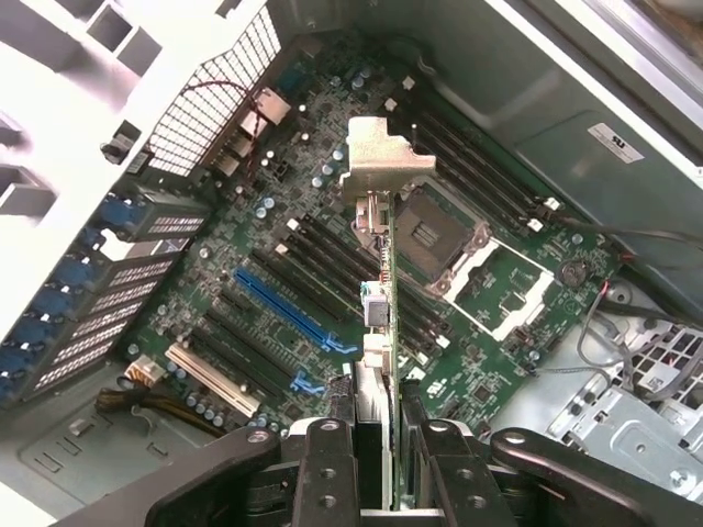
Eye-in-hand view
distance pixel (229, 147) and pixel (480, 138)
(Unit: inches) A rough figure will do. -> That's roughly 8 inches.
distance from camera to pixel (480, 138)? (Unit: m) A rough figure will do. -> Estimated at 0.34 meters.
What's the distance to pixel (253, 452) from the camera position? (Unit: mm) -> It's 94 millimeters away.
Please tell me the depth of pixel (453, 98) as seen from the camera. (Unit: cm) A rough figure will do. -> About 33 centimeters from the camera.
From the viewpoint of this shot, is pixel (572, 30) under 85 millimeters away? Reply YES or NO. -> NO
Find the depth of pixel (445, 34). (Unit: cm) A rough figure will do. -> The depth is 26 centimeters.
